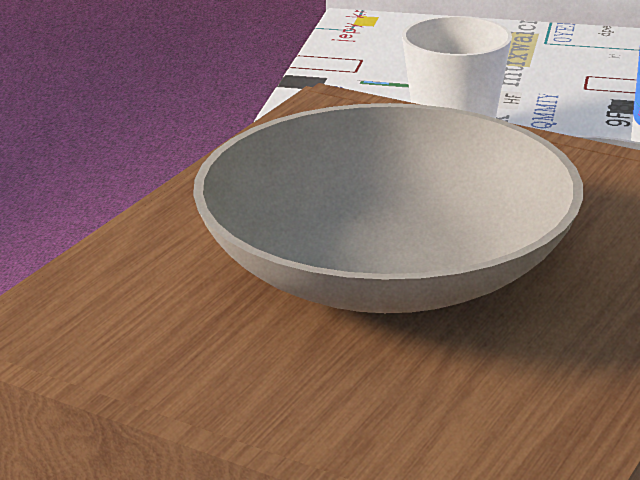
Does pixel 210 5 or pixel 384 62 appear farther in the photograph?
pixel 210 5

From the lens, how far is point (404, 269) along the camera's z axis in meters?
0.463

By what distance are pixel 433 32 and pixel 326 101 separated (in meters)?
0.639

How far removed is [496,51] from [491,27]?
0.059m

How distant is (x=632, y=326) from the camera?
0.440m

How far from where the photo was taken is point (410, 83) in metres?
1.184

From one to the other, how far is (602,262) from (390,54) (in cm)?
93.6

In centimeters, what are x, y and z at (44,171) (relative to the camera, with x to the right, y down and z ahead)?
(-56.2, -14.0, 300.8)

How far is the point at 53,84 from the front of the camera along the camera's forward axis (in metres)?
3.408

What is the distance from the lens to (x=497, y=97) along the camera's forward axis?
3.877 ft

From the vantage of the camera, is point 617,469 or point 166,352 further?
point 166,352

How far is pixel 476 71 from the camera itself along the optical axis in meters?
1.148

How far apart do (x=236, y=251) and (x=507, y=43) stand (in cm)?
76.4

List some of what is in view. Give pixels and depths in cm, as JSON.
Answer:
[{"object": "bowl", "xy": [388, 204], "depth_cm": 50.2}]

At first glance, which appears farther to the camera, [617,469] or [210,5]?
[210,5]

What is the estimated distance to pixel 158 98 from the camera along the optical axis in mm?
3326

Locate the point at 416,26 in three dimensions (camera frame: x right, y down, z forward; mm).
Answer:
(78, -174, 1199)

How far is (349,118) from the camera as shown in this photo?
1.677ft
